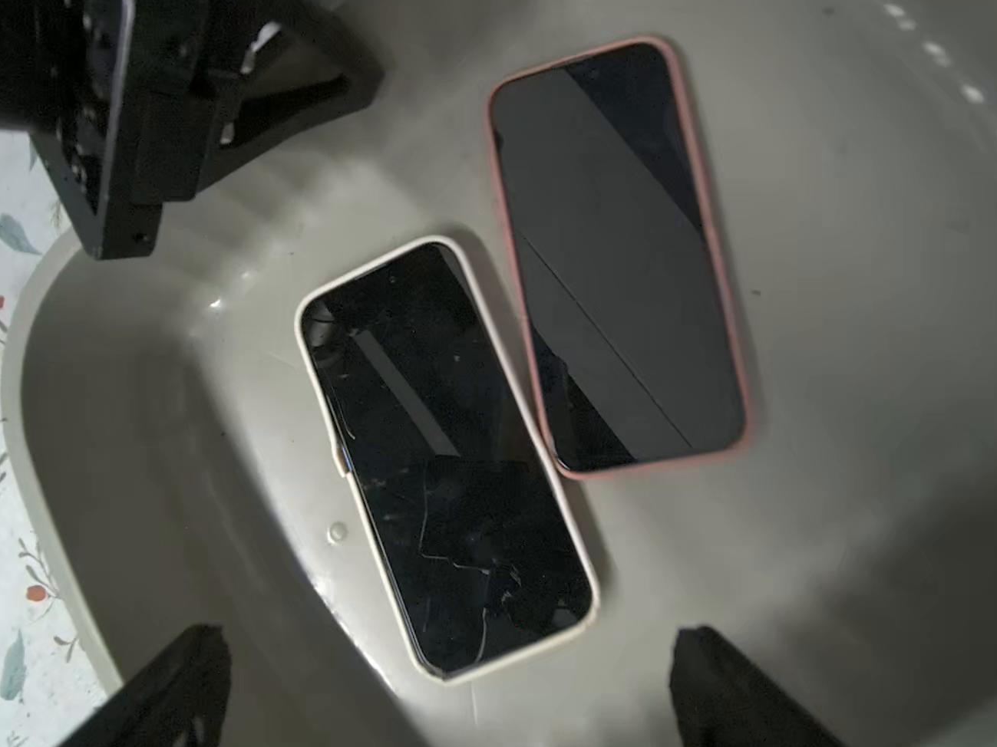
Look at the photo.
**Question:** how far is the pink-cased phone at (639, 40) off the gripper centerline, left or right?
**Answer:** The horizontal offset in the image from the tool tip to the pink-cased phone at (639, 40) is 6.9cm to the right.

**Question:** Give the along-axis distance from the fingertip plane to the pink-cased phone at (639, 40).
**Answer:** Counting only the direction the gripper points, the pink-cased phone at (639, 40) is ahead of the jaw tips by 16.6cm.

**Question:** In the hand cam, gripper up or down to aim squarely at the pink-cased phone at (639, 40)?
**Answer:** Pointing the TCP at the pink-cased phone at (639, 40) means moving it in the image up.

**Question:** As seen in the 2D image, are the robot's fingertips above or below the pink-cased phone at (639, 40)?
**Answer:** In the 2D image, the robot's fingertips are below the pink-cased phone at (639, 40).

